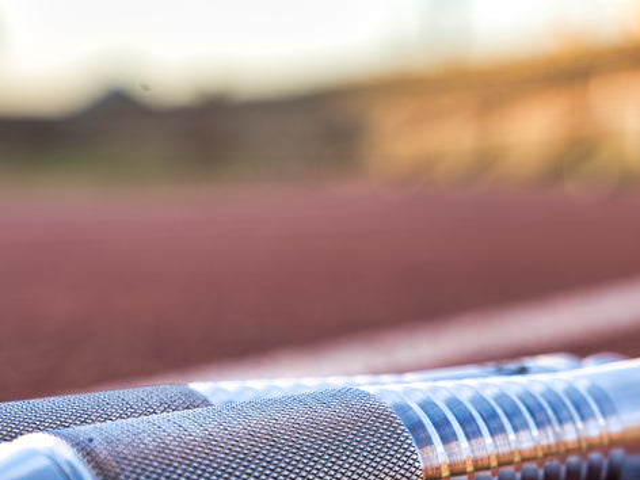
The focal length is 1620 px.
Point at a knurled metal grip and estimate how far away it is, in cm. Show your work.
Location: (262, 461)
Opposite edges: (53, 434), (419, 464)
Span in pixels = √((419 − 53)² + (464 − 434)²) = 367 px
Physical span ≈ 4.9 cm
Depth = focal length × physical span ÷ span in pixels = 1620 × 4.9 ÷ 367 = 21.6 cm
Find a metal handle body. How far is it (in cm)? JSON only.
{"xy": [576, 437], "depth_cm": 23.8}
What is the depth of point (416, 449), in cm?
22.2
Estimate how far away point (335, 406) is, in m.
0.226
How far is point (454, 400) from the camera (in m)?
0.233
